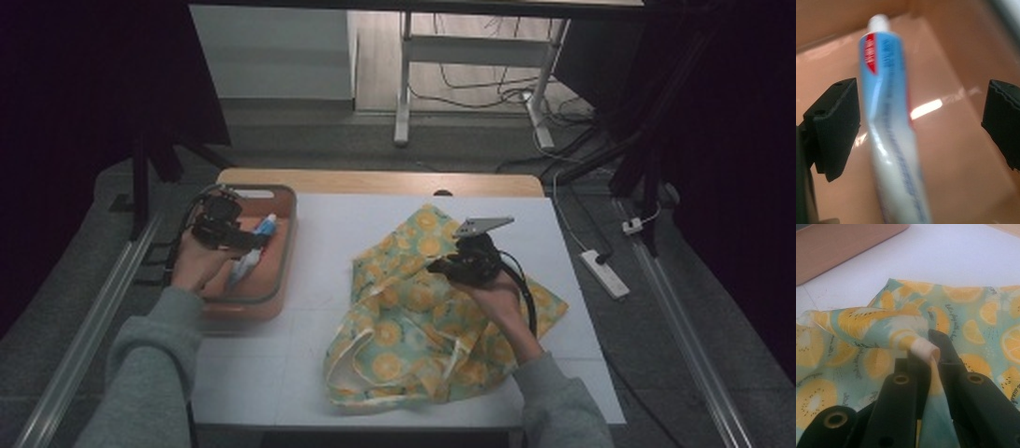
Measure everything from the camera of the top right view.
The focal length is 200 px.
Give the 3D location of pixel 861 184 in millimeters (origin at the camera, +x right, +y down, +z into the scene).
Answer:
(-36, 57, 159)

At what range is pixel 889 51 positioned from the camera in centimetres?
14.8

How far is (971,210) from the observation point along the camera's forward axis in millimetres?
157

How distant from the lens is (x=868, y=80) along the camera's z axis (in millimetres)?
141

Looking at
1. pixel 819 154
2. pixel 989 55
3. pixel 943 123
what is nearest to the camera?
pixel 819 154

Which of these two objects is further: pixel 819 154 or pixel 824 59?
pixel 824 59

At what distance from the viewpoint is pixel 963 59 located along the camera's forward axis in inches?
6.58

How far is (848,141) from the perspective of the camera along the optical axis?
0.091 metres

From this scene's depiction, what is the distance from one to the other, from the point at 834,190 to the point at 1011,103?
0.139m

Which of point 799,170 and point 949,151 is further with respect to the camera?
point 949,151

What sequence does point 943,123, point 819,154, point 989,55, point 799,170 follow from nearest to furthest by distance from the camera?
point 799,170 < point 819,154 < point 989,55 < point 943,123

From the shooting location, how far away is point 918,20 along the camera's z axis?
197mm

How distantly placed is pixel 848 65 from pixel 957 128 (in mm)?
112

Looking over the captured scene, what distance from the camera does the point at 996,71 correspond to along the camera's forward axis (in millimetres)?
138

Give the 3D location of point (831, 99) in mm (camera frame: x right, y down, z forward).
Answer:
(-32, -5, 84)

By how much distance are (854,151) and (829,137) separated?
0.093 meters

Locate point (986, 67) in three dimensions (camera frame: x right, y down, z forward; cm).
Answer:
(5.7, -3.2, 14.7)

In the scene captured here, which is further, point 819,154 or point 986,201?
point 986,201

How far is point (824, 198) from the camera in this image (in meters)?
0.155

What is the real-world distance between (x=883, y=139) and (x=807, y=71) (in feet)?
0.343

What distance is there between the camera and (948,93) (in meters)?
0.180

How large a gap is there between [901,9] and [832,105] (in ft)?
0.503

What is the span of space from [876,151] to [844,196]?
0.057m
